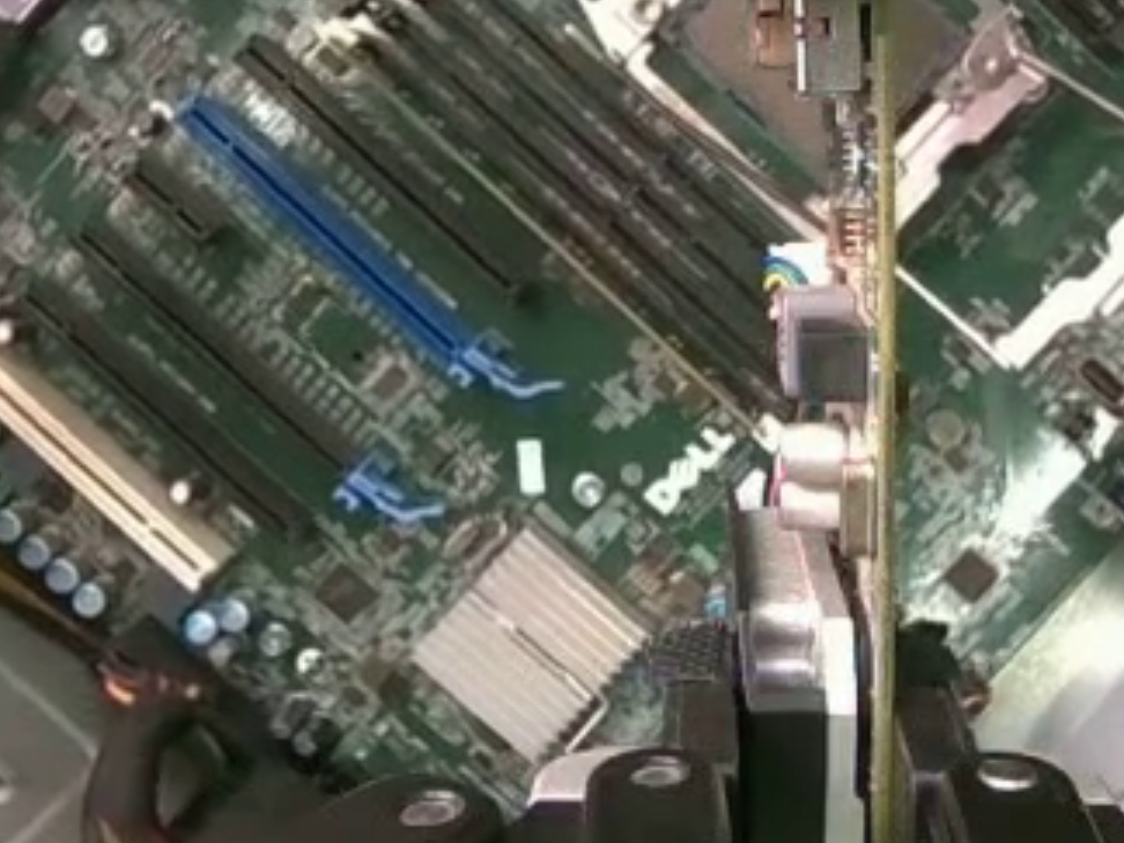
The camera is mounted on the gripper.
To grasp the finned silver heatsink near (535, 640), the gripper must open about 0.041 m.
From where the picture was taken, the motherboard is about 0.341 m away.
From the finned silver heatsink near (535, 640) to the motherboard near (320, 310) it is 0.098 m.
